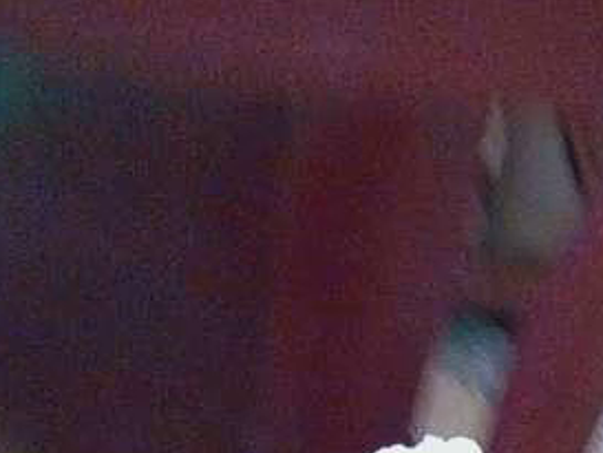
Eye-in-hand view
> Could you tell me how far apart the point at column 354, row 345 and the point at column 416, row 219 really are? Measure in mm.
My estimate is 156 millimeters.
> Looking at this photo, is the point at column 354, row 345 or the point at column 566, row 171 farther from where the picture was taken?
The point at column 566, row 171 is more distant.
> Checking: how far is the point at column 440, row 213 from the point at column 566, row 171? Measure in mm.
It's about 418 millimeters.
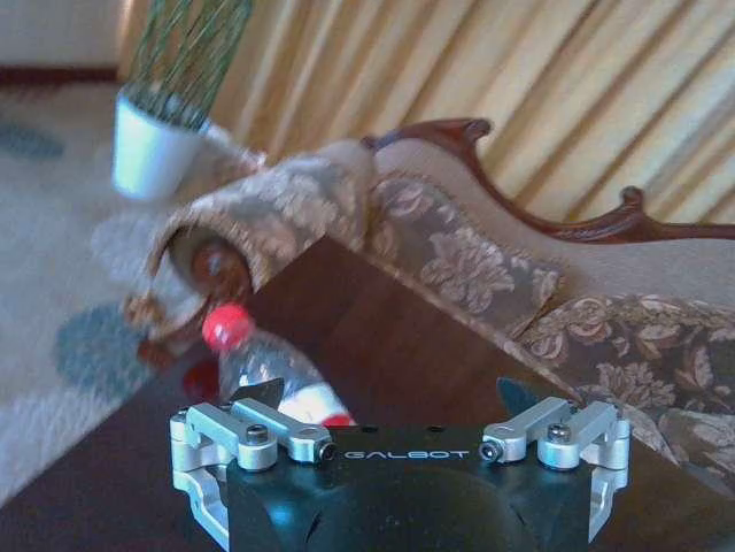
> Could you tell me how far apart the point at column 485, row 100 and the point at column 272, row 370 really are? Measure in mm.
My estimate is 2010 millimeters.
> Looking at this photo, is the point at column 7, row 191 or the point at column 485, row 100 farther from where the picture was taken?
The point at column 485, row 100 is more distant.
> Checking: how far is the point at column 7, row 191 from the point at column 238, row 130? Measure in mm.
It's about 1125 millimeters.
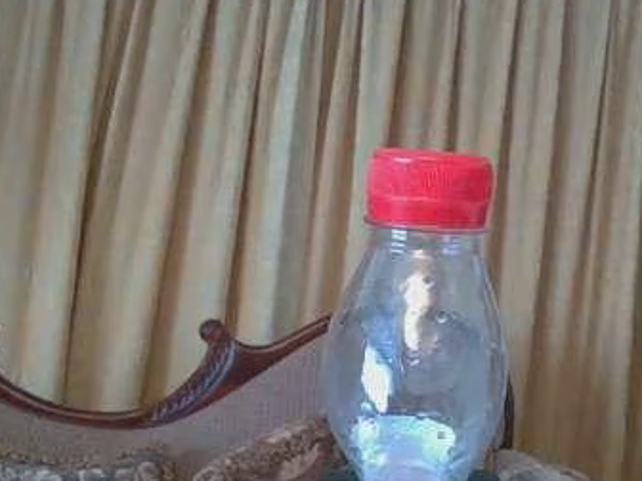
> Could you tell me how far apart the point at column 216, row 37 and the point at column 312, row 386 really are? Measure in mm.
My estimate is 1266 millimeters.
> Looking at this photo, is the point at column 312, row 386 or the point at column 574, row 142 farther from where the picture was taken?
The point at column 574, row 142 is more distant.
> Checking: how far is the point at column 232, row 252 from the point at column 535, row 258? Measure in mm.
It's about 1026 millimeters.
